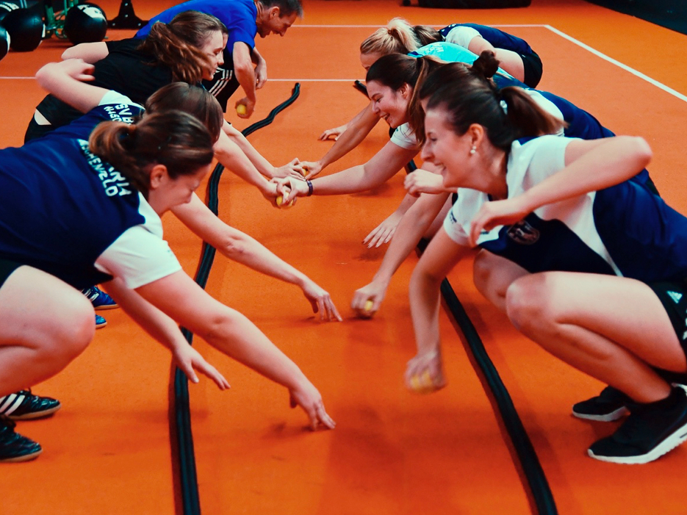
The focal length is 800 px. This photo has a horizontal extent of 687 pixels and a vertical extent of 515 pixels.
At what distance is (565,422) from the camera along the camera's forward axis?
7.01 feet

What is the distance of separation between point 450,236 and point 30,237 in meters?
0.98

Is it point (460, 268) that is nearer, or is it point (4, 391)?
point (4, 391)

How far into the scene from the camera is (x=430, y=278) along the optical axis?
2020 millimetres

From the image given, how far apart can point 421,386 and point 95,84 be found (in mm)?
1719

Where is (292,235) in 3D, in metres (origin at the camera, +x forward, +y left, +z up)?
(3.40, 0.22, 0.09)

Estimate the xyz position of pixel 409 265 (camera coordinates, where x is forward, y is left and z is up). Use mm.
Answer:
(3186, -262, -33)

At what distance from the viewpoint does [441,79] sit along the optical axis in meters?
1.90

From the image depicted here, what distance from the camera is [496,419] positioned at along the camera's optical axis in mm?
2152

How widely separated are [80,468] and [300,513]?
0.56 m

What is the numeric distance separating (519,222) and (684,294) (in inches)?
15.6

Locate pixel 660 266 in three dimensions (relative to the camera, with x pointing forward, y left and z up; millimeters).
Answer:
(1867, -728, -21)

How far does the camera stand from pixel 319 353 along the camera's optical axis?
2.47 metres

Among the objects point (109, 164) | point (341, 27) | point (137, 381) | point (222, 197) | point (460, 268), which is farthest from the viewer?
point (341, 27)

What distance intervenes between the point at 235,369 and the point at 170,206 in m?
0.70

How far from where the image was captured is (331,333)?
2599 mm

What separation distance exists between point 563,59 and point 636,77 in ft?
2.90

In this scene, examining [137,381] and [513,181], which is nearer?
[513,181]

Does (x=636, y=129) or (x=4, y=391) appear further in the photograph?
(x=636, y=129)

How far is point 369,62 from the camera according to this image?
11.1 ft

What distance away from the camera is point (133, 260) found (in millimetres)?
1675

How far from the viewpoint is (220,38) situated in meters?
2.80

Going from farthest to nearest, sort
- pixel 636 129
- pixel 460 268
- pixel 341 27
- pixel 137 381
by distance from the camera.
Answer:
pixel 341 27 > pixel 636 129 > pixel 460 268 > pixel 137 381
